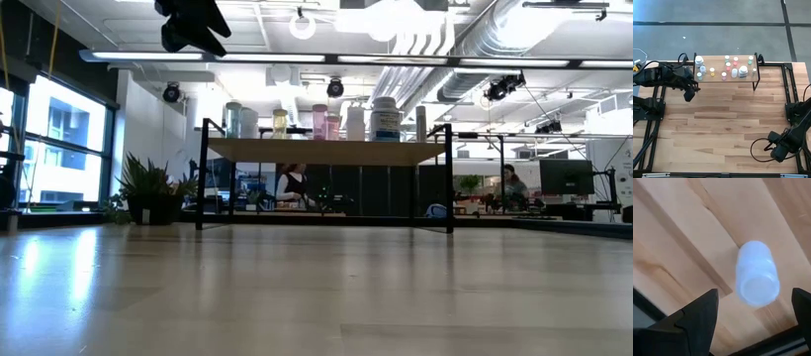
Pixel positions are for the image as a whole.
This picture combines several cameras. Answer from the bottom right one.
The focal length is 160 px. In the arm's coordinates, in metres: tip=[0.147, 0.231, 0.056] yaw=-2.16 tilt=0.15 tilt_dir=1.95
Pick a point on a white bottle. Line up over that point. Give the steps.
White bottle: pixel (757, 274)
Where the gripper would land: (757, 293)
Offset right in the picture: about -0.001 m
Offset up in the picture: about 0.014 m
Picture right, in the arm's axes = (cos(yaw), sin(yaw)) = (cos(-2.16), sin(-2.16)) = (-0.556, -0.831)
Picture up, in the arm's axes = (-sin(yaw), cos(yaw)) = (0.831, -0.556)
Move = offset right * picture right + offset up * picture up = -0.001 * (-0.556, -0.831) + 0.014 * (0.831, -0.556) = (0.012, -0.007) m
New position = tip + move = (0.147, 0.231) + (0.012, -0.007) = (0.159, 0.224) m
Distance to move = sqrt(0.012^2 + (-0.007)^2) = 0.014 m
Lined up before the move (within 0.02 m)? 0.014 < 0.02, so yes
